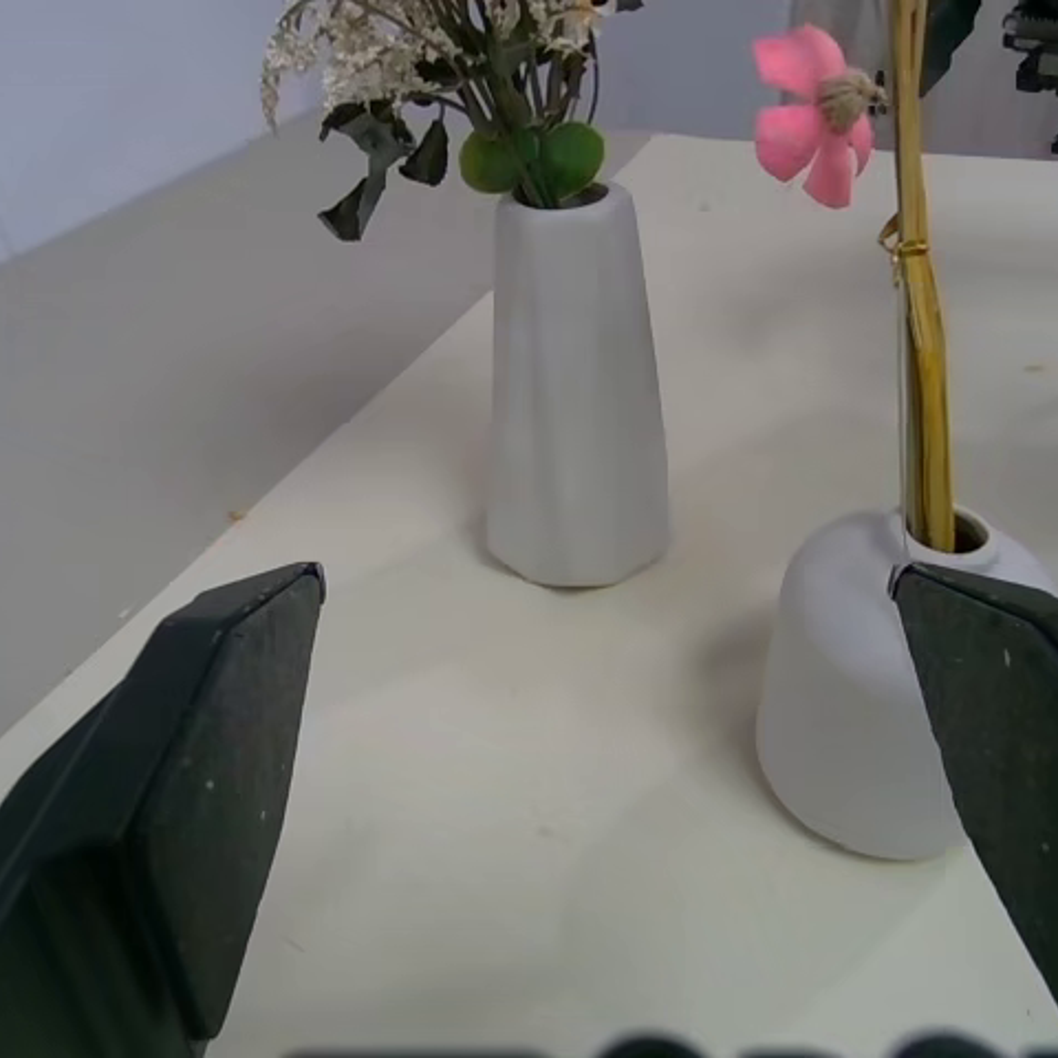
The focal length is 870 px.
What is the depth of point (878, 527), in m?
0.218
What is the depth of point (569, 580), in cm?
33.7
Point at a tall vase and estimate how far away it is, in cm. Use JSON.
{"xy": [578, 483], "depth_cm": 31.9}
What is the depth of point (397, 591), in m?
0.347
